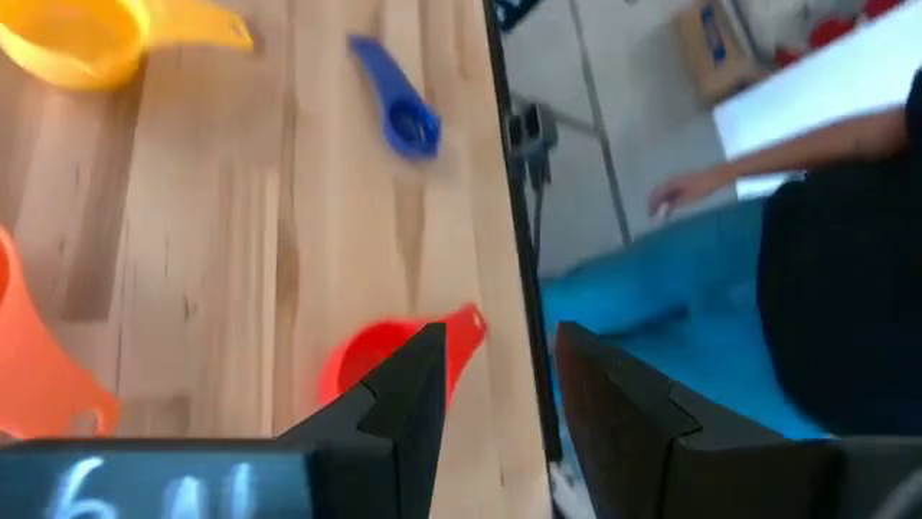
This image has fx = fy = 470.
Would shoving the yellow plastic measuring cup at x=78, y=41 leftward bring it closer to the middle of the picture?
no
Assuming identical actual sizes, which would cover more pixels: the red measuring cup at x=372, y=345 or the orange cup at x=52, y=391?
the orange cup
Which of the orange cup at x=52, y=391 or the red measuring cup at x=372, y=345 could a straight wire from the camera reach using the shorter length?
the orange cup
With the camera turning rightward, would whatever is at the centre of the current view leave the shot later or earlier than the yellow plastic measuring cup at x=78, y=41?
later
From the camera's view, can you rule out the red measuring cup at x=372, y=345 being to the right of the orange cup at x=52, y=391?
no
